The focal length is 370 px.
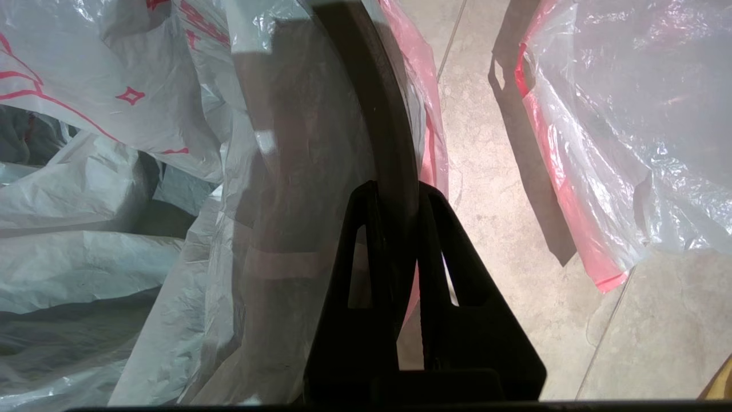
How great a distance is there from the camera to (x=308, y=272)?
0.135 meters

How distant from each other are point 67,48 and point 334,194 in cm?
12.8

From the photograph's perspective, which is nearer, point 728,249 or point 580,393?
point 728,249

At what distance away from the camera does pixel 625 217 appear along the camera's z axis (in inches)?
12.30

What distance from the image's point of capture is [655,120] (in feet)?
1.119

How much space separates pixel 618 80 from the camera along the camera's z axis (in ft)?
1.079

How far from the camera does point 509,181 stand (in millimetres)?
404

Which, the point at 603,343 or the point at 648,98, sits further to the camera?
the point at 603,343

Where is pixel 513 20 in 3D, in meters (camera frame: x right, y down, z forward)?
(0.154, -0.193, 0.382)

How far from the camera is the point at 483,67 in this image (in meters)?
0.385

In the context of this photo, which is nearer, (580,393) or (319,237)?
(319,237)

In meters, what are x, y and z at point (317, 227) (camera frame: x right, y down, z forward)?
(-0.017, 0.008, 0.132)

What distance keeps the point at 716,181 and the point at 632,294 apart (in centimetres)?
16.3

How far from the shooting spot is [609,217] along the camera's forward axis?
0.315 metres

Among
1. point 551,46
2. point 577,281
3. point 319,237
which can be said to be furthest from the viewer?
point 577,281

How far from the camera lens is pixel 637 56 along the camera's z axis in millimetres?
325

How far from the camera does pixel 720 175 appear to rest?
340 millimetres

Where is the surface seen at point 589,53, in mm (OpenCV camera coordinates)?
(196, -133, 318)

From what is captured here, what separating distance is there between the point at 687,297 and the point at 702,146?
0.668 feet

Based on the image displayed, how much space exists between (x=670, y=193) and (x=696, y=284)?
0.687 feet

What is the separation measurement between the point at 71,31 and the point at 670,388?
66.2 centimetres

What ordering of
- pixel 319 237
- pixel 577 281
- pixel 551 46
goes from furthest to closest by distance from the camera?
pixel 577 281, pixel 551 46, pixel 319 237

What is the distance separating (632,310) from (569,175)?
0.773 ft
